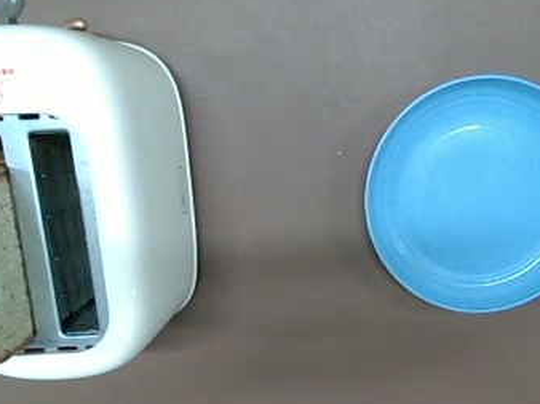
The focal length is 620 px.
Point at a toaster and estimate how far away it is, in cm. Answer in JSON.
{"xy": [77, 106], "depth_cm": 36.2}
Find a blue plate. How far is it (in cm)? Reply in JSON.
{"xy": [483, 197], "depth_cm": 53.3}
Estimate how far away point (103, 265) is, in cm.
38.5
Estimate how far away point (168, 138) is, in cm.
46.5
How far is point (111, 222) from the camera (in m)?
0.380
